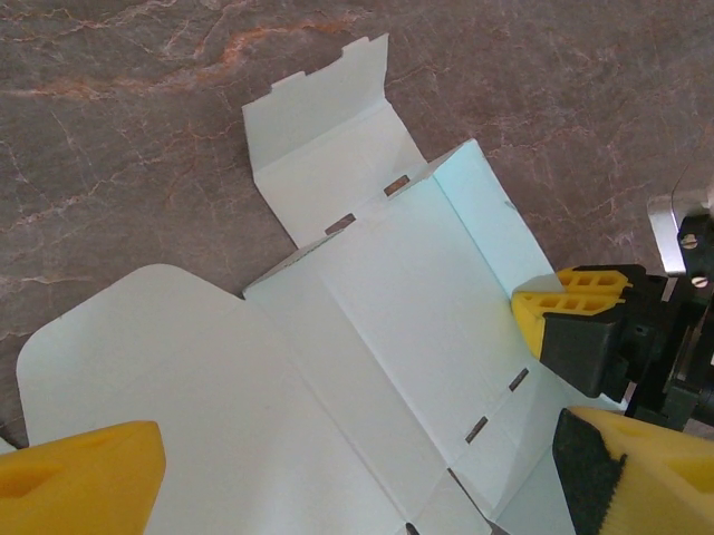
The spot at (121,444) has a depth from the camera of 0.079 m.
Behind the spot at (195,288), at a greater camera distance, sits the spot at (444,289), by 0.060 m.
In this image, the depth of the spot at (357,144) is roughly 0.249 m.
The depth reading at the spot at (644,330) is 0.209 m.
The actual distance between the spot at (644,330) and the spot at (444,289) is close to 0.102 m.
